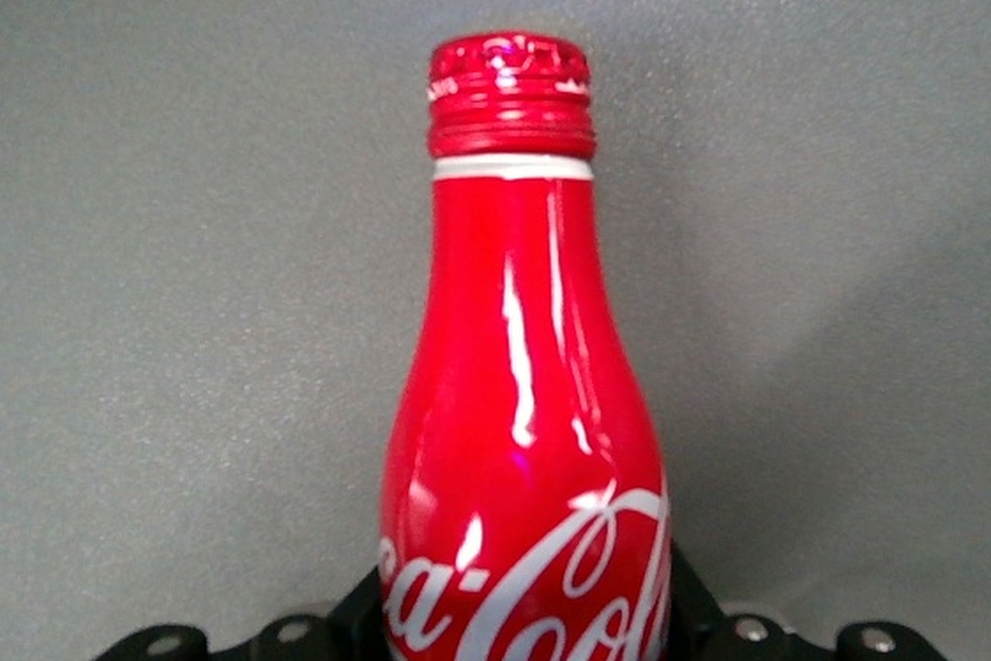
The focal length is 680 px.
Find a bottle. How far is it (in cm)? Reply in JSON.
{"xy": [523, 552], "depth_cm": 10.0}
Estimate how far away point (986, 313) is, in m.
0.142
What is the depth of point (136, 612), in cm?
16.1
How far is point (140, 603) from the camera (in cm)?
16.1
